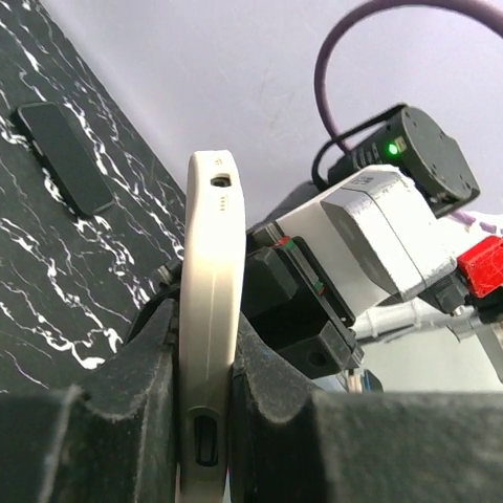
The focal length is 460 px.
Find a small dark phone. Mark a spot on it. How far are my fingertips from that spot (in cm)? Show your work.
Where the fingertips would meet: at (202, 309), depth: about 14.9 cm
Small dark phone: at (62, 146), depth: about 55.4 cm
Ahead = object depth - fingertip depth = 55.4 - 14.9 = 40.5 cm
Right of the fingertips: about -17.8 cm
Down from the fingertips: about -15.2 cm
Distance = sqrt(ahead^2 + right^2 + down^2) = sqrt(40.5^2 + (-17.8)^2 + (-15.2)^2) = 46.8 cm
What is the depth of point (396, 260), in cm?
15.9
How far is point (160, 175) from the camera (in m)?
0.737
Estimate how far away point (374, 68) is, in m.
0.630
